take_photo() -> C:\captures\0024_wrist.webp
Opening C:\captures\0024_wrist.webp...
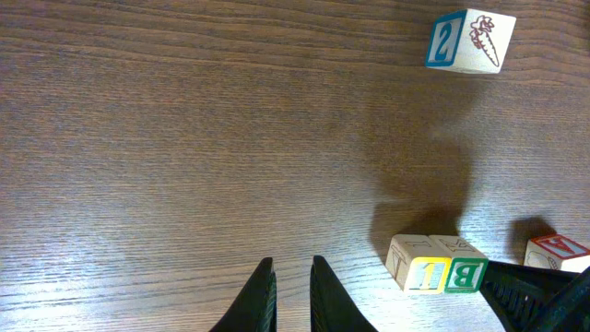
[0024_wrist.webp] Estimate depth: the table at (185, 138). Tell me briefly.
184 millimetres or so.

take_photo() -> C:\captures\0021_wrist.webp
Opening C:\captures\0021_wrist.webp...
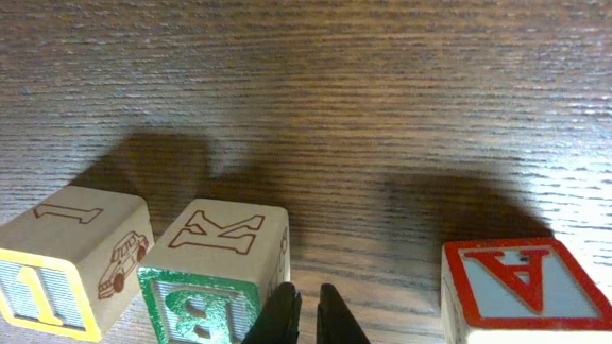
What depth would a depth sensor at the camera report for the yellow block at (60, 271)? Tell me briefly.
That's 82 millimetres.

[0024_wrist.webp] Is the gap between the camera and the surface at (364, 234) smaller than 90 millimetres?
no

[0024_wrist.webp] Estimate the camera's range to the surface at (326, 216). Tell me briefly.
Close to 215 millimetres.

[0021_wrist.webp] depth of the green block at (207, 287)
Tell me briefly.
Maybe 77 millimetres.

